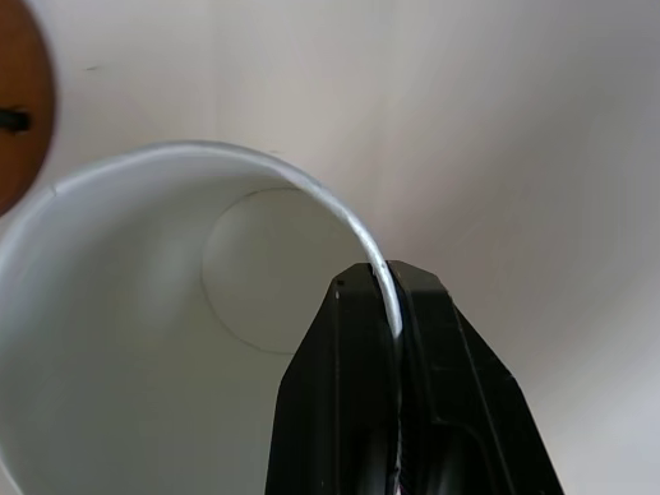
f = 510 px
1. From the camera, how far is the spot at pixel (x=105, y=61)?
The distance between the lens and the spot at pixel (x=105, y=61) is 0.180 metres.
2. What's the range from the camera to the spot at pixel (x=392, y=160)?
From where the picture was taken, the spot at pixel (x=392, y=160) is about 0.177 metres away.
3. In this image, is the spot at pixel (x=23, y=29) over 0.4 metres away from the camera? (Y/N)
N
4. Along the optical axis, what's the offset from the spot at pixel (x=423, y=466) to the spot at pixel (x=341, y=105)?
The depth of the spot at pixel (x=341, y=105) minus the depth of the spot at pixel (x=423, y=466) comes out to 0.112 metres.
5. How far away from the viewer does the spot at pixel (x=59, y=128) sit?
The spot at pixel (x=59, y=128) appears at a camera distance of 0.185 metres.
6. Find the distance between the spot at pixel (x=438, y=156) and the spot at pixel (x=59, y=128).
The vector from the spot at pixel (x=438, y=156) to the spot at pixel (x=59, y=128) has a length of 0.140 metres.
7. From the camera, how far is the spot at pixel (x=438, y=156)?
Seen from the camera, the spot at pixel (x=438, y=156) lies at a depth of 0.176 metres.
